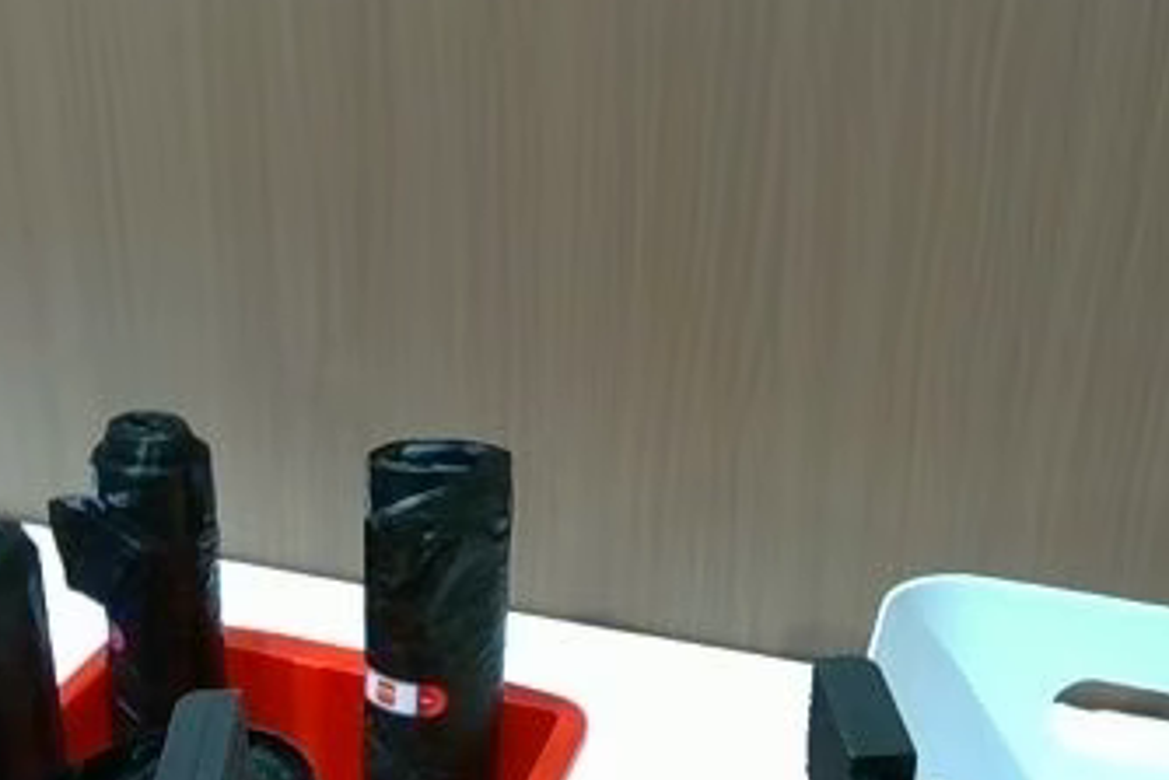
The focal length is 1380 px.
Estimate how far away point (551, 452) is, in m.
0.626
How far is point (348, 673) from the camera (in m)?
0.479
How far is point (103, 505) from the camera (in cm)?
44.5
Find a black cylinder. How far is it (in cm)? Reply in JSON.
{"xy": [439, 526], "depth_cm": 41.4}
